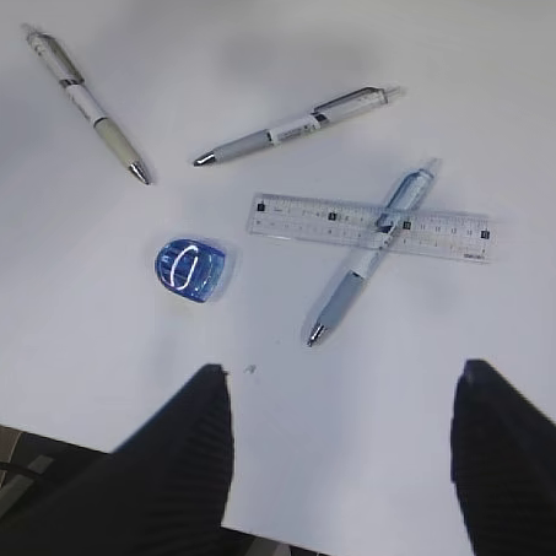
Prompt: Depth estimate for the ruler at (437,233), please. (in centimeters)
Response: 39.4 centimetres

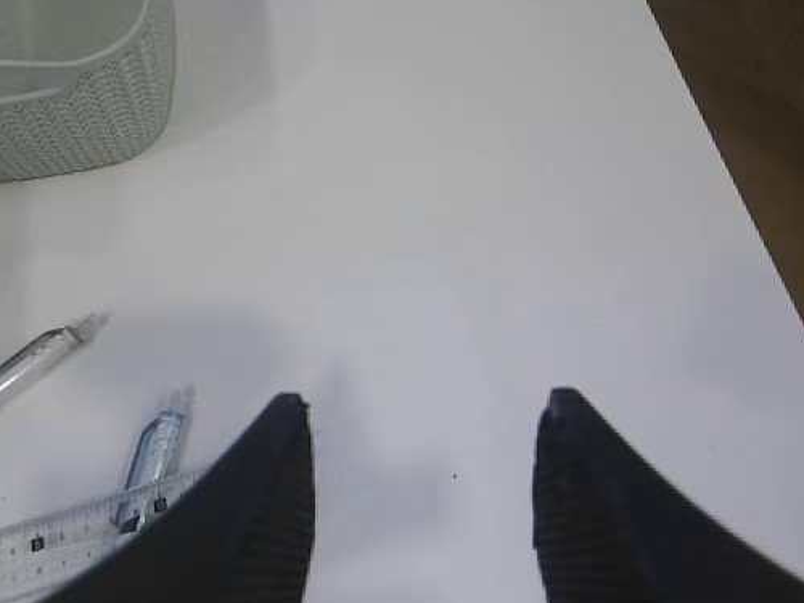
Prompt: Depth estimate for the ruler, please. (in centimeters)
Response: 31.7 centimetres

